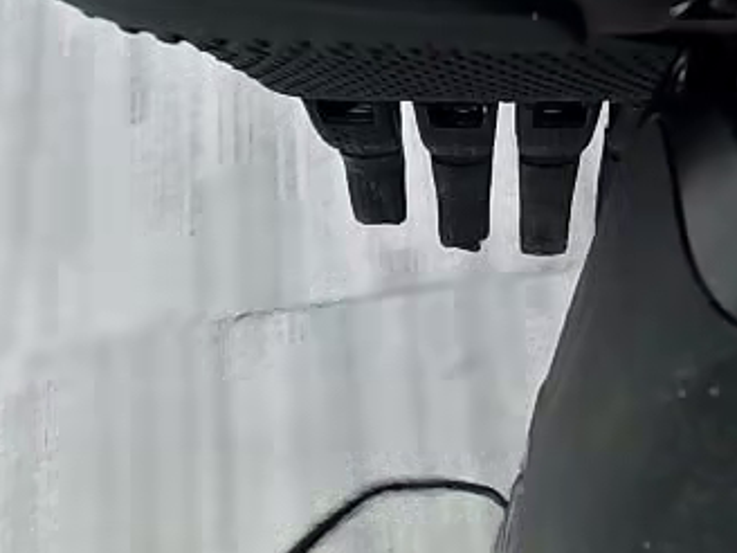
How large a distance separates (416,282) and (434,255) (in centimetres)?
2.8

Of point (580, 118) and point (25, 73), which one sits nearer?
point (580, 118)

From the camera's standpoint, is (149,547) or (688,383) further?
(149,547)

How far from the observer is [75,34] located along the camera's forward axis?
2.530ft

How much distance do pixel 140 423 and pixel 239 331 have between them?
10.9cm

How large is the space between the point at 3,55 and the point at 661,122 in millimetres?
863

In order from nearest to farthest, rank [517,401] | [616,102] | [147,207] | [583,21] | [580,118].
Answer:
[583,21]
[616,102]
[580,118]
[517,401]
[147,207]

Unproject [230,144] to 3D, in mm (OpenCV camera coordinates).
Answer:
(-126, -126, 684)

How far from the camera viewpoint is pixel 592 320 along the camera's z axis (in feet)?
0.219

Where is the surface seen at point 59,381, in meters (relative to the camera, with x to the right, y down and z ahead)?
(-0.259, 0.088, 0.680)

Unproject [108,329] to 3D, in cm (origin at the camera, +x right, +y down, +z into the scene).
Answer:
(-22.1, 4.4, 67.7)

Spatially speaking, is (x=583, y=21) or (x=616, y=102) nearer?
(x=583, y=21)

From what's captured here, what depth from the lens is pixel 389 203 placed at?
165 mm

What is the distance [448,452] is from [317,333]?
5.95 inches

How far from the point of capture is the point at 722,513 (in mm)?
62

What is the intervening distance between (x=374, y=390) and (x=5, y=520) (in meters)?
0.326

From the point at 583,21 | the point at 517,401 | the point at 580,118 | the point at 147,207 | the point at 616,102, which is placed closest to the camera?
the point at 583,21

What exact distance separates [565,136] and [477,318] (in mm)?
465

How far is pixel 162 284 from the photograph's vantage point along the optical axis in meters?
0.671

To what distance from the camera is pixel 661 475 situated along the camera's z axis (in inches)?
2.49

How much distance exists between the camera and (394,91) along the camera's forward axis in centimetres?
8.8

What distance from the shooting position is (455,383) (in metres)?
0.568

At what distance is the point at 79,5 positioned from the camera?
0.222 ft
